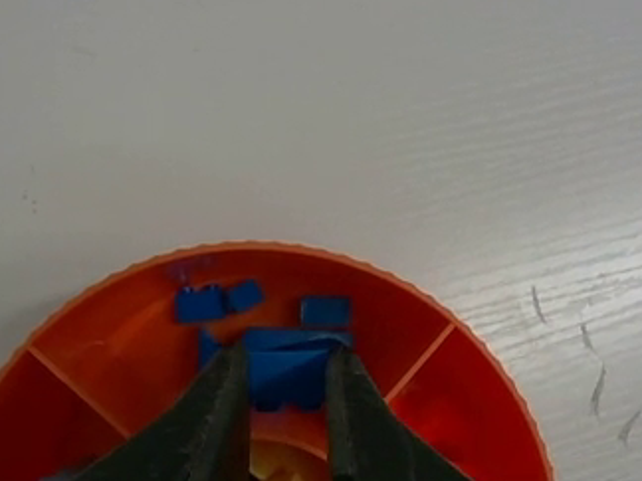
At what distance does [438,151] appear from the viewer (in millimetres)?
289

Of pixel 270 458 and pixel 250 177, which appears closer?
pixel 270 458

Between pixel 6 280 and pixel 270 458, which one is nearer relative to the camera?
pixel 270 458

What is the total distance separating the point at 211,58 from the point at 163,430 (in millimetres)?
211

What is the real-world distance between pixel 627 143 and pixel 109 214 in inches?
7.63

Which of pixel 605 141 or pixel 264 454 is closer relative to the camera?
pixel 264 454

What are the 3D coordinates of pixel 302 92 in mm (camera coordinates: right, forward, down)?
(-7, 289, -55)

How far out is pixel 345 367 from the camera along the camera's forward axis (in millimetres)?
132

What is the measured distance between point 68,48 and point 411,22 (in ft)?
0.417

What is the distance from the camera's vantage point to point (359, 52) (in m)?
0.292

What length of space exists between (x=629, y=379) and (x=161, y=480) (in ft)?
0.787

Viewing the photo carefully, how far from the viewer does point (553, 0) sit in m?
0.298

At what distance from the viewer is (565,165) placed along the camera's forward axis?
11.46 inches

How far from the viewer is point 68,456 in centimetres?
21.9

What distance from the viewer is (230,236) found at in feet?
0.926

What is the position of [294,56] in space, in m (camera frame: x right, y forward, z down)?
(-0.010, 0.291, -0.068)

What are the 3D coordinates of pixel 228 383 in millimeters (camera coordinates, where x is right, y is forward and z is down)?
(-14, 122, 22)

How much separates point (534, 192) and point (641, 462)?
0.106 metres

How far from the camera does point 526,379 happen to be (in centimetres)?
28.1

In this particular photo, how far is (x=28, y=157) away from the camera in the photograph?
0.282 metres

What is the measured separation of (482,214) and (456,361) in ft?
0.333
